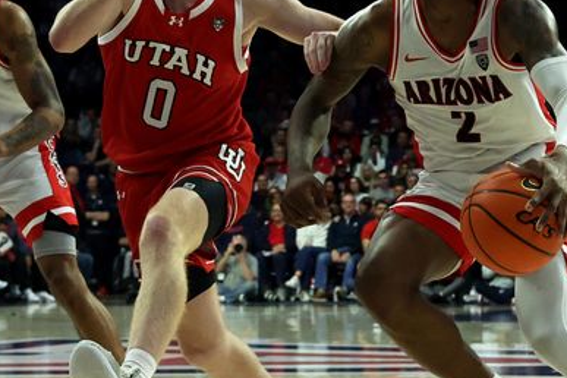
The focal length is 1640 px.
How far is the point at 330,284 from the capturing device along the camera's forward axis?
18492 millimetres

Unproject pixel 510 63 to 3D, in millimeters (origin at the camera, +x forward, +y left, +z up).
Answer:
(4801, -667, 368)

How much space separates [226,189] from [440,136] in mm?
766

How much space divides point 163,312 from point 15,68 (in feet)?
6.06

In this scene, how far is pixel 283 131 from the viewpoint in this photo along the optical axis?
20.3m

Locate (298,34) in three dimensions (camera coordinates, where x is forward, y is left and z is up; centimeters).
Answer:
(556, -5, 53)

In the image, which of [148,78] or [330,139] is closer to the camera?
[148,78]

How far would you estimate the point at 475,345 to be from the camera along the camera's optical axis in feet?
37.8

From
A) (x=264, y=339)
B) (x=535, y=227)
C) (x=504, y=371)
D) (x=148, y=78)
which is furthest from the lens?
(x=264, y=339)

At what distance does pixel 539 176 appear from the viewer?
13.7 ft

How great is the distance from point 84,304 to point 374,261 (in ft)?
5.54

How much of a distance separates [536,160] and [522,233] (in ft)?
0.82

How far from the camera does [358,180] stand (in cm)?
1818

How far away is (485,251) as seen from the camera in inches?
173

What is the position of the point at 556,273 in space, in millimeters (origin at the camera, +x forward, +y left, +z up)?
(4677, -779, -241)

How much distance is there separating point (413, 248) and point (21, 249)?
1404 centimetres

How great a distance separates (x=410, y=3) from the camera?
493 cm

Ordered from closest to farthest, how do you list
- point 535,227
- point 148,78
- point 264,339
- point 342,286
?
1. point 535,227
2. point 148,78
3. point 264,339
4. point 342,286

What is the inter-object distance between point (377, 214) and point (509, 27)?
1283 cm

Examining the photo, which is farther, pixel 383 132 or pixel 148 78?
pixel 383 132

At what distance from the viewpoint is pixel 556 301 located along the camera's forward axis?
4651mm

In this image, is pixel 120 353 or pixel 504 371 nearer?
pixel 120 353

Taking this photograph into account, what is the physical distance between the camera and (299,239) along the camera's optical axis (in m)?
18.5
